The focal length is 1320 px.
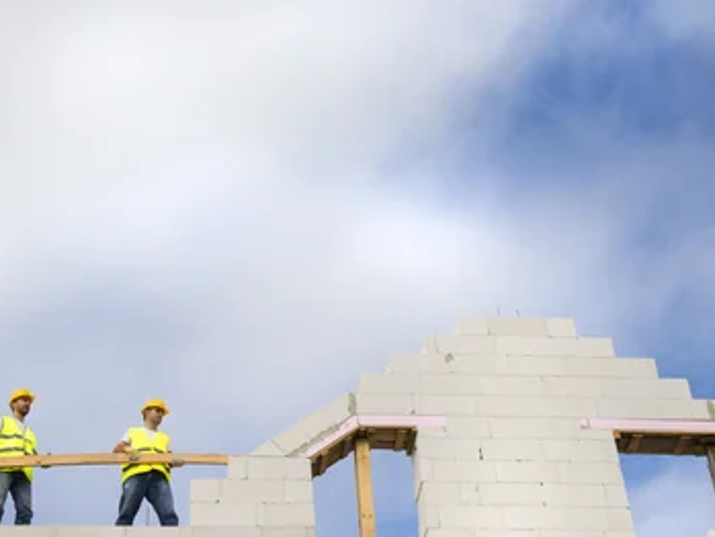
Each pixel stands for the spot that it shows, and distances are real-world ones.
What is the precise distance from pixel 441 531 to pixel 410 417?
148cm

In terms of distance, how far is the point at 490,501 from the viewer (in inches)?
583

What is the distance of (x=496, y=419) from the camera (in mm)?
15436

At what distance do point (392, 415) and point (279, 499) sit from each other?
5.57 ft

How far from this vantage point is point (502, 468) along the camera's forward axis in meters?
15.1

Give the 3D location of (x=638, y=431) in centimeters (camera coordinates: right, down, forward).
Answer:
(330, 192, 1567)

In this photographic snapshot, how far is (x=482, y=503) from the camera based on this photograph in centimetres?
1479

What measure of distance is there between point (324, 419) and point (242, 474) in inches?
47.1

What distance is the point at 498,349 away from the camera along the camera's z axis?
16015 mm

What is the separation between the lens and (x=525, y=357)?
52.5ft

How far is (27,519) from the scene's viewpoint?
15199 mm

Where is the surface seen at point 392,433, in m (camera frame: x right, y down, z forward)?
(0.41, 1.93, 15.42)

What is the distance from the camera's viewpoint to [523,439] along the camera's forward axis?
603 inches

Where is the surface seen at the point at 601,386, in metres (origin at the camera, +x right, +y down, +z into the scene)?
(2.91, 1.41, 15.95)

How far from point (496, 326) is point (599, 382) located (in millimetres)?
1387

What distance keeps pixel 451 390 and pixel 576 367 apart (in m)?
1.61

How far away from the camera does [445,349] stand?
15946 millimetres

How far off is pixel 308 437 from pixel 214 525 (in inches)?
60.4
